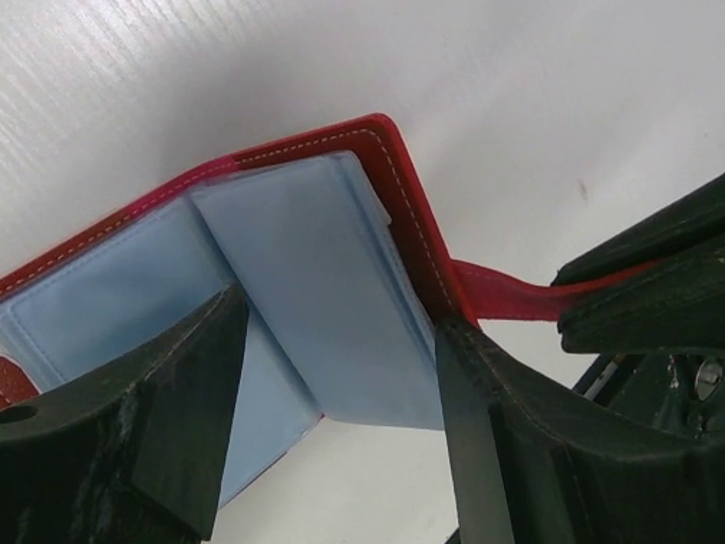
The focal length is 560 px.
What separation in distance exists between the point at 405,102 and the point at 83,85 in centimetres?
11.1

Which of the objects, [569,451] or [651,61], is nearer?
[569,451]

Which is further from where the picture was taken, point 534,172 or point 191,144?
point 534,172

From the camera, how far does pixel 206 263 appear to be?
174 mm

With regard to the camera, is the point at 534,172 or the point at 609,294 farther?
the point at 534,172

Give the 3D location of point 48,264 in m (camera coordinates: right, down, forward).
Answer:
(-0.088, -0.002, 0.157)

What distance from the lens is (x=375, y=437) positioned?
0.231 m

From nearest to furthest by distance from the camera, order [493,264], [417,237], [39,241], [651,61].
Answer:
[417,237] → [39,241] → [493,264] → [651,61]

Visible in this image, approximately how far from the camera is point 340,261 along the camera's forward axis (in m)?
0.146

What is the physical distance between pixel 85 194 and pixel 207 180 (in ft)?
0.113

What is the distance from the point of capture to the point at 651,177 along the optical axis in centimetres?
30.2

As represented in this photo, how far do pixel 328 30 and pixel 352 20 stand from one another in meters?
0.011

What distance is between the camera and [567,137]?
0.861 ft

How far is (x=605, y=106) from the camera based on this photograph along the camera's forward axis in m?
0.273

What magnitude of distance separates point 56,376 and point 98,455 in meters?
0.102

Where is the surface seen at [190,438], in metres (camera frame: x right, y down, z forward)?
(-0.032, 0.031, 0.104)

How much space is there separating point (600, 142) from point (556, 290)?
185 mm

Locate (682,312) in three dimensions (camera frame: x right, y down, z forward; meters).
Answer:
(0.062, 0.008, 0.107)

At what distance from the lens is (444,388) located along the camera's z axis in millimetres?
137

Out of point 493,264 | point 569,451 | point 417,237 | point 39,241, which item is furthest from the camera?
point 493,264

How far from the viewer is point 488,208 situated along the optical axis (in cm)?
24.3

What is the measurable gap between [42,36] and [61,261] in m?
0.061

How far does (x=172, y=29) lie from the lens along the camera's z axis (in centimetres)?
16.6
